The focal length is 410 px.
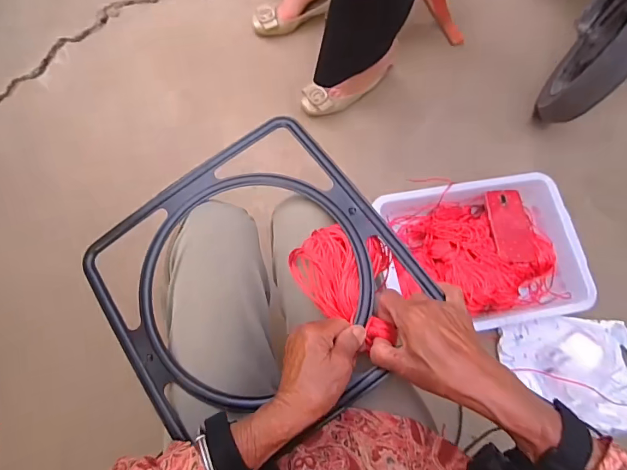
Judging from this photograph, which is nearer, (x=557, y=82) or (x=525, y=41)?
(x=557, y=82)

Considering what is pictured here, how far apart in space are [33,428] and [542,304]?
1.18m

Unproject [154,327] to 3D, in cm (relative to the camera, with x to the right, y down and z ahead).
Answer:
(-18.6, 10.8, 46.1)

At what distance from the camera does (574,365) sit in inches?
35.14

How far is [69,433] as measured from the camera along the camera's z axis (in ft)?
3.10

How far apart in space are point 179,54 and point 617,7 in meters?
0.98

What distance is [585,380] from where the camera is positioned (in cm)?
87.5

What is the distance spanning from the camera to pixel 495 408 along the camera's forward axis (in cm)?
34.7

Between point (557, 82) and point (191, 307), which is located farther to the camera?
point (557, 82)

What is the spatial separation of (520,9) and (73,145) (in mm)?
1249

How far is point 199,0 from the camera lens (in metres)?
1.06

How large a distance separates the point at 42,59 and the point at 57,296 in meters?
0.61

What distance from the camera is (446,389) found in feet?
1.19

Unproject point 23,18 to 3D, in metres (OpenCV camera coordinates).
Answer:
(-0.742, -0.554, 0.983)

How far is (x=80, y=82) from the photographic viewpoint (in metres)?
0.95

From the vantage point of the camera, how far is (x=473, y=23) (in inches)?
48.99

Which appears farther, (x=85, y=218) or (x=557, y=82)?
(x=557, y=82)

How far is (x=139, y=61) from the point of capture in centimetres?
98.5

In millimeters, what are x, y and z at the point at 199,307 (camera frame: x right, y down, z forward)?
(-131, 83, 458)

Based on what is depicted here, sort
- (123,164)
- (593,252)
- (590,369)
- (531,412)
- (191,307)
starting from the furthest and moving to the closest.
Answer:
(593,252), (123,164), (590,369), (191,307), (531,412)

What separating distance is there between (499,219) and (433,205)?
14.8 cm

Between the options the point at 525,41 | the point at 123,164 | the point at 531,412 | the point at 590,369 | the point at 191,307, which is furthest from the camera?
the point at 525,41

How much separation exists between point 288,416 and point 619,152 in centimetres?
121.7
